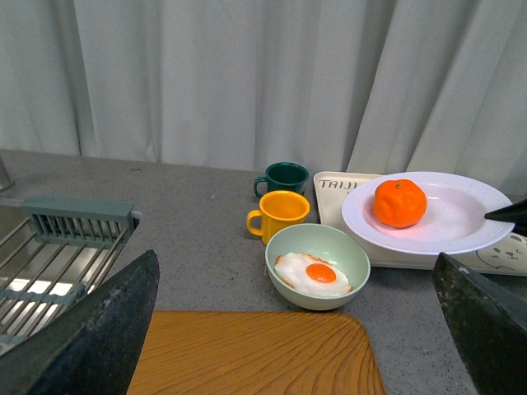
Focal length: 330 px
Edge to edge, the orange seen at (399, 202) spans 6.9 centimetres.
The distance of the orange seen at (399, 202) from the wooden board seen at (244, 353) is about 27.8 centimetres.
From the viewpoint of this photo, the wooden board is 35.7 centimetres away.
